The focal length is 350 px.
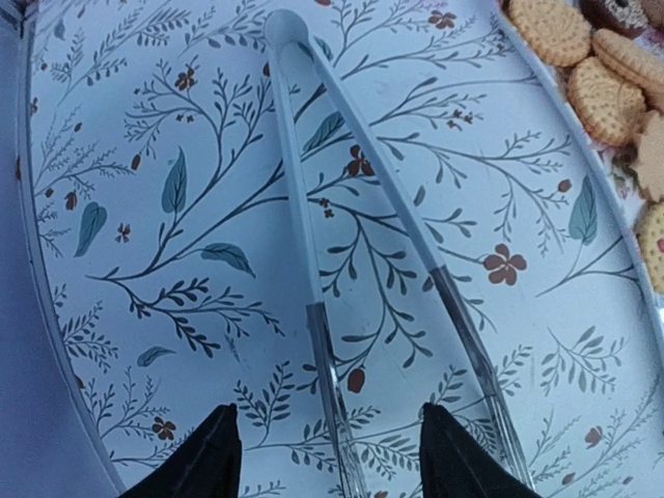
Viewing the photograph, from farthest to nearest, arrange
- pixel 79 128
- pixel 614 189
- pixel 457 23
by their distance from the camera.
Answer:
pixel 79 128, pixel 457 23, pixel 614 189

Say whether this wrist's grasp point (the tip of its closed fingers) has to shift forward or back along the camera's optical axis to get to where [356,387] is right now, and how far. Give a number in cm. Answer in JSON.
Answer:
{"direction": "forward", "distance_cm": 4.8}

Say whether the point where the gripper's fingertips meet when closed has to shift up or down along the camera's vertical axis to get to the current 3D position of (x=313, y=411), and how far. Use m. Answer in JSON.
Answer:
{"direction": "down", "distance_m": 0.021}

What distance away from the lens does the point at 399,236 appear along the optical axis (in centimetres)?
14.5

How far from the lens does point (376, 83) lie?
0.15m

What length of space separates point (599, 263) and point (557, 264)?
25mm

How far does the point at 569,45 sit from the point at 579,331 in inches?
5.43

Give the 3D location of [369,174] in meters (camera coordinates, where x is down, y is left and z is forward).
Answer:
(-0.030, -0.018, 0.149)

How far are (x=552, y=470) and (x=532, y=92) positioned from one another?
0.609ft

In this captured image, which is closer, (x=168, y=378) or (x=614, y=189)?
(x=614, y=189)

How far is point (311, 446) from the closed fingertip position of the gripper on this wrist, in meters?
0.06

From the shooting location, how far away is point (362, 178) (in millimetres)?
149

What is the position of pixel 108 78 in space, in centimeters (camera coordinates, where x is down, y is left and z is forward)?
(-10.3, 13.6, 17.4)

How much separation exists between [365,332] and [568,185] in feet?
0.38

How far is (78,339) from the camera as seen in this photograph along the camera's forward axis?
0.527 feet

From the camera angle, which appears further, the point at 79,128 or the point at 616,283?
the point at 79,128

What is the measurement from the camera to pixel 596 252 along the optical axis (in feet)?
0.43

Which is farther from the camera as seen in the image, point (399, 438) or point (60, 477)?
point (60, 477)

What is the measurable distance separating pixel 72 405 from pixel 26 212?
0.15 m

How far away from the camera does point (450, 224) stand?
0.468ft

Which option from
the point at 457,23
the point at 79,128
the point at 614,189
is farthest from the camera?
the point at 79,128

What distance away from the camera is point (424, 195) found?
145 mm

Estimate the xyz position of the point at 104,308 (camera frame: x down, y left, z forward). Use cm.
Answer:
(3.4, 11.9, 16.0)

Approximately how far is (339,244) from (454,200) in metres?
0.05

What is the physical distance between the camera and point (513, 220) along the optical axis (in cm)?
13.9

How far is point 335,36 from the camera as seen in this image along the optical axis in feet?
0.51

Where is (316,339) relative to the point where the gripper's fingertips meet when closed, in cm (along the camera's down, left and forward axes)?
(-1.2, 0.5, 5.2)
